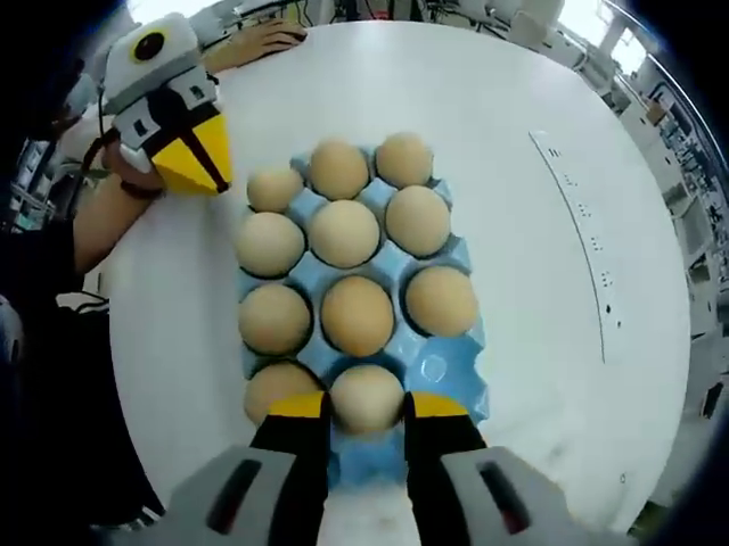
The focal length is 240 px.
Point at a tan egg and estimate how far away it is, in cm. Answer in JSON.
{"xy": [441, 304], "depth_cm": 12.2}
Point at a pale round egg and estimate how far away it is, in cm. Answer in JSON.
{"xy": [343, 230], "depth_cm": 12.8}
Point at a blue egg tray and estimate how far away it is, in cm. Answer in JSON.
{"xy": [436, 364], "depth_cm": 14.0}
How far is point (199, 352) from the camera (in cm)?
16.2
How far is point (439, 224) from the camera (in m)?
0.13
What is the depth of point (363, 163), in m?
0.15
